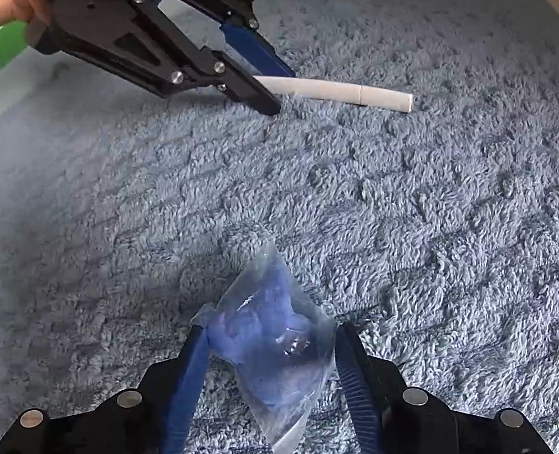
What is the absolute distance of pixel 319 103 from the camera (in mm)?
213

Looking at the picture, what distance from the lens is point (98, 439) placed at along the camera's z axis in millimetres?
58

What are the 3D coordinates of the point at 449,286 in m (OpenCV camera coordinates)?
(0.077, 0.026, 0.140)

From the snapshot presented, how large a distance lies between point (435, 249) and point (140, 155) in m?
0.20

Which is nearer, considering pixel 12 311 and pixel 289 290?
pixel 289 290

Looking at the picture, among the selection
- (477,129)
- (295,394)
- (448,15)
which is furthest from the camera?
(448,15)

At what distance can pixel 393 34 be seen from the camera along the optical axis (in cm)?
23.8

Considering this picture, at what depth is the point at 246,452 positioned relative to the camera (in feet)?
0.41

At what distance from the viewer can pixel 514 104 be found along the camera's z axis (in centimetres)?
17.8

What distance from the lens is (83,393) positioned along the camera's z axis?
0.507 ft

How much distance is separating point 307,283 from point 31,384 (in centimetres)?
19.5

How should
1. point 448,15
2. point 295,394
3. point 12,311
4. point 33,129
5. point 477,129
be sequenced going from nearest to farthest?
point 295,394 < point 477,129 < point 12,311 < point 448,15 < point 33,129

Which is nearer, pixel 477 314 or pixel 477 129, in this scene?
pixel 477 314

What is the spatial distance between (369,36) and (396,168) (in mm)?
141

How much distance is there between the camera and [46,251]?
0.707ft

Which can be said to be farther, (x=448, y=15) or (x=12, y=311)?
(x=448, y=15)

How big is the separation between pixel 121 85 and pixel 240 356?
300mm

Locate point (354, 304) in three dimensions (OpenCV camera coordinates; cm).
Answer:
(3.4, 3.4, 14.7)

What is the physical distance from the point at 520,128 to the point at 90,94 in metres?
0.40

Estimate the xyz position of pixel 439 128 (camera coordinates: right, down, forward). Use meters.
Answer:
(0.095, -0.060, 0.182)

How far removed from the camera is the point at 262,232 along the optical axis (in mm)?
175

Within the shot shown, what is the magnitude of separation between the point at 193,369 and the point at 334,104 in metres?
0.18

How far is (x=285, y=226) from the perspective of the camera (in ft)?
0.57
